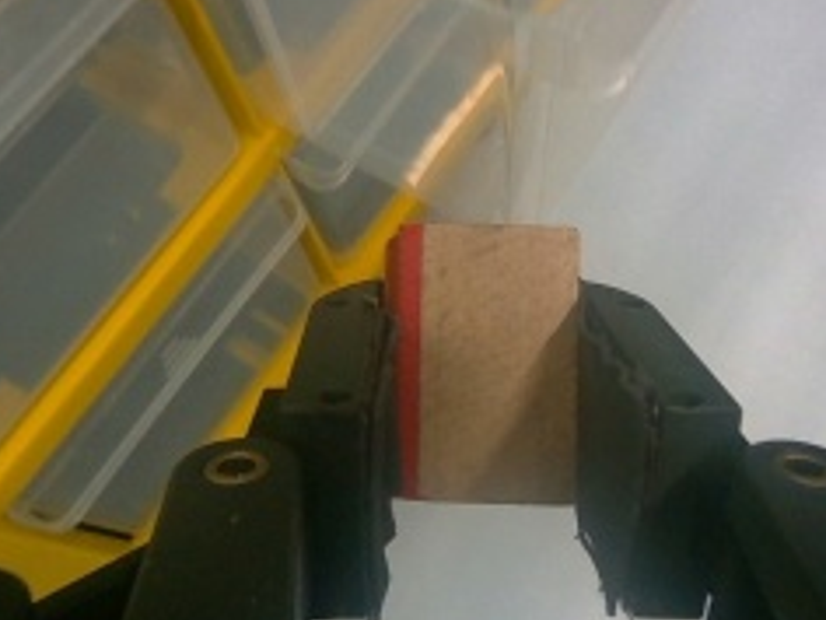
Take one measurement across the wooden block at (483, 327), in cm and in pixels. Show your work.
Real size ≈ 3.2 cm
Edge pixels: (480, 502), (485, 229)
Apparent size = √((485 - 480)² + (502 - 229)²) = 273 px
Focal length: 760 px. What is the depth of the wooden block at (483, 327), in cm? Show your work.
Distance = focal length · real size / apparent size = 760 · 3.2 / 273 = 8.9 cm
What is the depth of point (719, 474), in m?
0.07
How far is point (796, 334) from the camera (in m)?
0.29
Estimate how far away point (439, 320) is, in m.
0.09
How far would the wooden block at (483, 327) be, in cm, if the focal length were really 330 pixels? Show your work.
Distance = focal length · real size / apparent size = 330 · 3.2 / 273 = 3.9 cm
